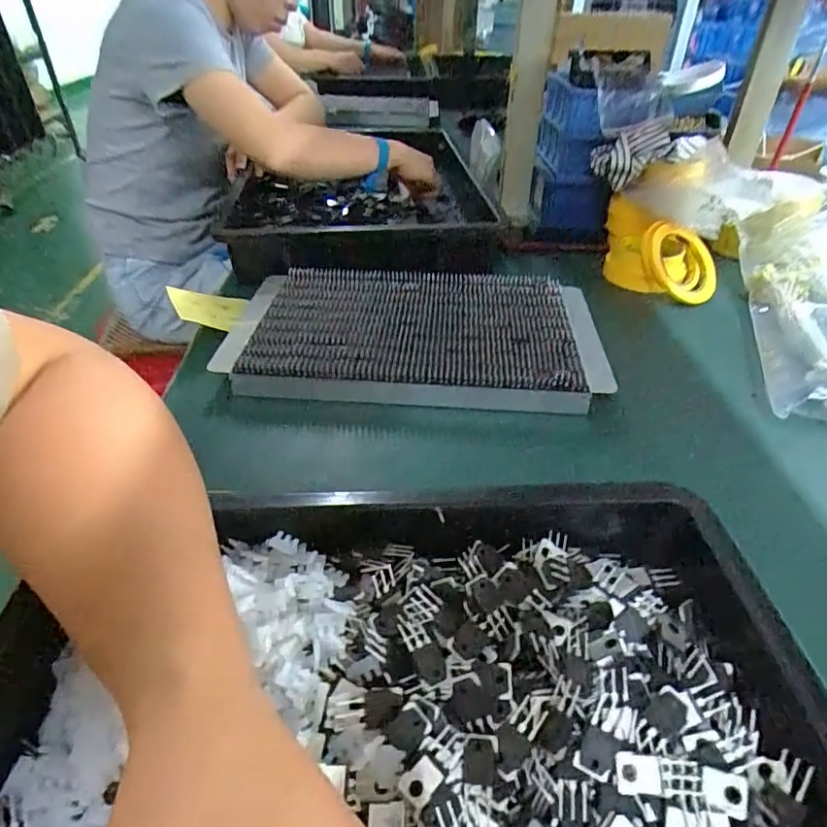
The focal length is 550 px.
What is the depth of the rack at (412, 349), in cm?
57.9
